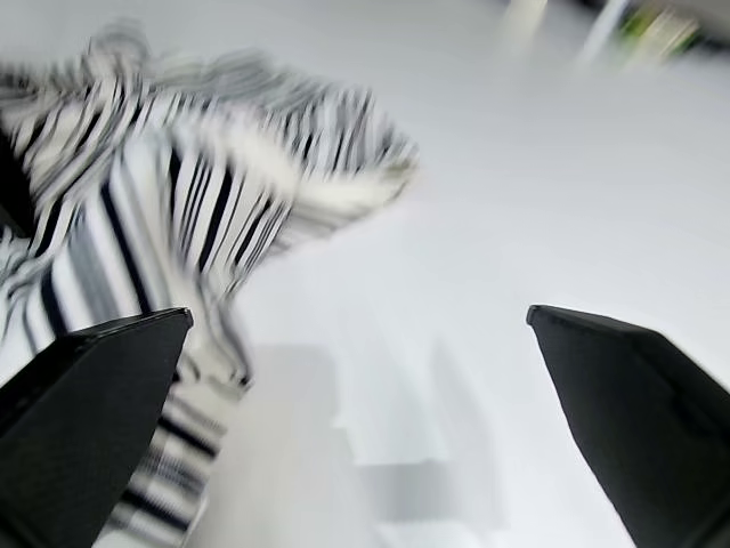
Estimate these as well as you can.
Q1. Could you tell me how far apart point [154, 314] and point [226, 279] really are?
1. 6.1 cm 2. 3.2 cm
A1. 1

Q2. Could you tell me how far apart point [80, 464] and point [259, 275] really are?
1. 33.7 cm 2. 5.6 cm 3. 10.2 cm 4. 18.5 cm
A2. 3

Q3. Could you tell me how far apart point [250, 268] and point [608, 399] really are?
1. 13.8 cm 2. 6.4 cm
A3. 1

